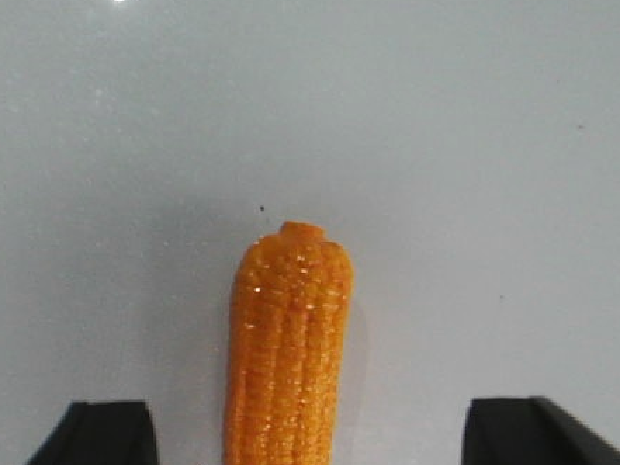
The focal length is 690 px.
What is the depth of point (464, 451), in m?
0.11
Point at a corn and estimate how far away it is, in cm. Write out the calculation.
Pixel: (293, 278)
Endpoints: (227, 401), (333, 414)
Span in pixels = √((333 − 227)² + (414 − 401)²) = 107 px
True span ≈ 3.9 cm
Depth = focal length × true span / span in pixels = 690 × 3.9 / 107 = 25.1 cm
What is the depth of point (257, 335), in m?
0.25
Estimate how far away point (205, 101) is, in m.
0.30
